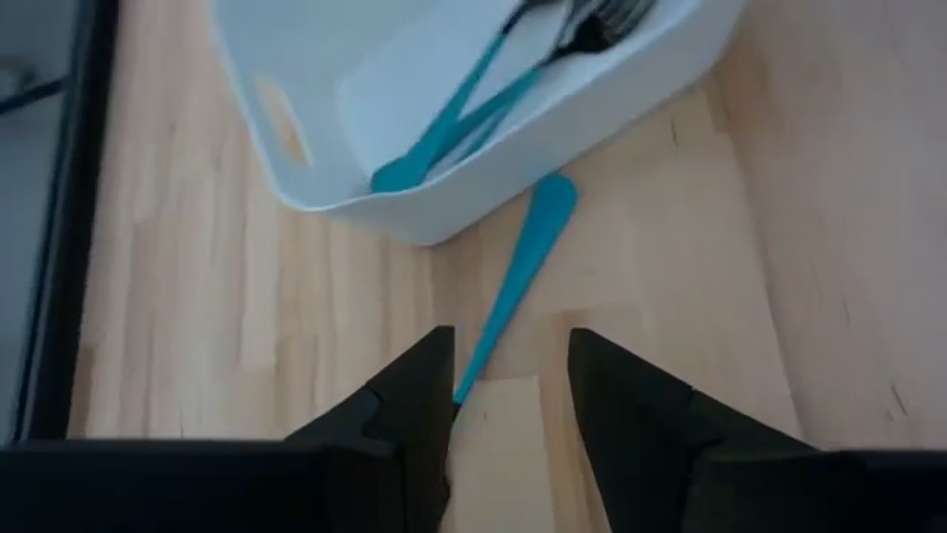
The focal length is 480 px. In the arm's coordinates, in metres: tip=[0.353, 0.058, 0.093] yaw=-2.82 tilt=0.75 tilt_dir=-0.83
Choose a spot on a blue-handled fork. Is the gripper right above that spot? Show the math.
Blue-handled fork: at (509, 282)
Going straight down, the gripper lands at: (587, 386)
Offset right in the picture ≈ -0.029 m
Offset up in the picture ≈ 0.046 m
Picture right, in the arm's axes = (cos(yaw), sin(yaw)) = (cos(-2.82), sin(-2.82)) = (-0.949, -0.316)
Picture up, in the arm's axes = (-sin(yaw), cos(yaw)) = (0.316, -0.949)
Move = offset right × picture right + offset up × picture up = -0.029 × (-0.949, -0.316) + 0.046 × (0.316, -0.949) = (0.042, -0.034) m
Goal = tip + move = (0.353, 0.058) + (0.042, -0.034) = (0.395, 0.024) m
Length of the move = √(0.042² + (-0.034)²) = 0.054 m
Lined up (within 0.02 m)? 0.054 ≥ 0.02, so no
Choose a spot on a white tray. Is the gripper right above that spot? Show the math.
White tray: at (443, 208)
Going straight down, the gripper lands at: (587, 386)
Offset right in the picture ≈ -0.046 m
Offset up in the picture ≈ 0.069 m
Picture right, in the arm's axes = (cos(yaw), sin(yaw)) = (cos(-2.82), sin(-2.82)) = (-0.949, -0.316)
Picture up, in the arm's axes = (-sin(yaw), cos(yaw)) = (0.316, -0.949)
Move = offset right × picture right + offset up × picture up = -0.046 × (-0.949, -0.316) + 0.069 × (0.316, -0.949) = (0.065, -0.051) m
Goal = tip + move = (0.353, 0.058) + (0.065, -0.051) = (0.418, 0.007) m
Length of the move = √(0.065² + (-0.051)²) = 0.083 m
Lined up (within 0.02 m)? 0.083 ≥ 0.02, so no
